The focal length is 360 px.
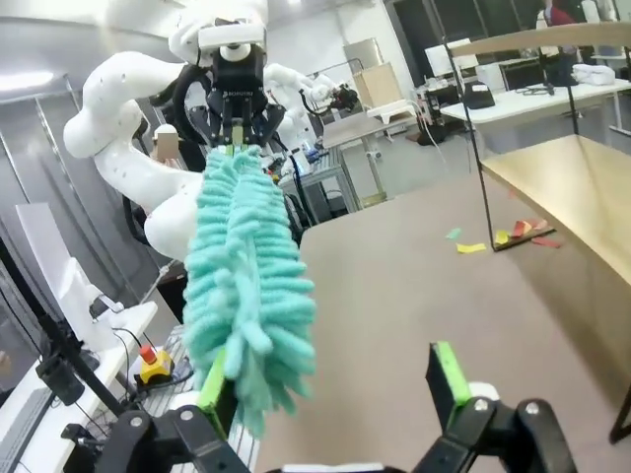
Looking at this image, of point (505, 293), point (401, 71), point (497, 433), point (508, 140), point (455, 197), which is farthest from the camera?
point (401, 71)

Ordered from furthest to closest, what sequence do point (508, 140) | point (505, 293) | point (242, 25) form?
point (508, 140), point (505, 293), point (242, 25)

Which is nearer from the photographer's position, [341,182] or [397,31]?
[341,182]

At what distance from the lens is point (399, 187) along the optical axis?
3.48 meters

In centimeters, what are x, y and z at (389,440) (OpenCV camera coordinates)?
(8.2, 21.5, 34.5)

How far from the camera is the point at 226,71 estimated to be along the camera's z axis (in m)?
0.41

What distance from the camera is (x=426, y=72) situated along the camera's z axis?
559.9cm

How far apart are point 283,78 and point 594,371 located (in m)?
2.08

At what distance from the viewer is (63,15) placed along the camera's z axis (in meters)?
1.80

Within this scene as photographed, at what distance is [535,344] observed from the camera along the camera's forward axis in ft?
1.21

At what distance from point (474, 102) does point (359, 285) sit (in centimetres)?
151.8

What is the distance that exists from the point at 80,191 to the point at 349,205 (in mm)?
3068

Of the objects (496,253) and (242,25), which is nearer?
(242,25)

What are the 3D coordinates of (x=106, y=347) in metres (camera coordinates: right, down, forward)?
(-0.608, 0.294, 0.878)

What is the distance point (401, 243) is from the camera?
721mm

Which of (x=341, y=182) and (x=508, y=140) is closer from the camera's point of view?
(x=341, y=182)

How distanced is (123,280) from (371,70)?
11.359 feet

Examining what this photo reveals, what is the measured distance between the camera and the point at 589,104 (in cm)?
128.2

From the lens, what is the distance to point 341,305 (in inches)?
24.03

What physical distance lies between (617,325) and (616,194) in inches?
6.59

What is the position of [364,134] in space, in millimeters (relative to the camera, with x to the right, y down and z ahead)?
(280, -648, 1977)

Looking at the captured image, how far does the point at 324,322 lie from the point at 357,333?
0.248 feet

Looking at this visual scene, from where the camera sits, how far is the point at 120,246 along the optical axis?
3.83 metres
